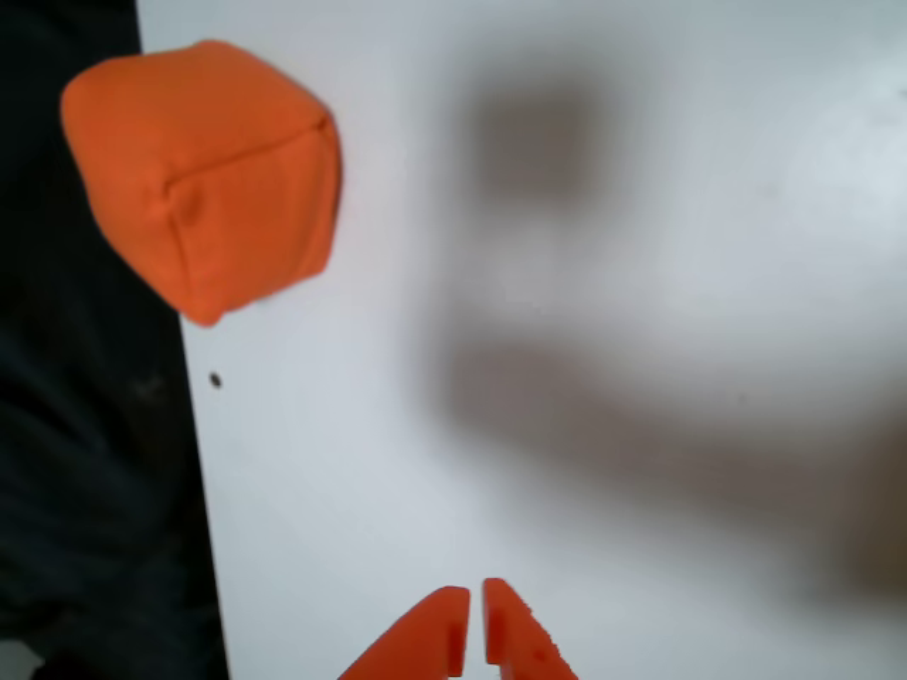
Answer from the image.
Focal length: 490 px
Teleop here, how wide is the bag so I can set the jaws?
approx. 3.2 inches
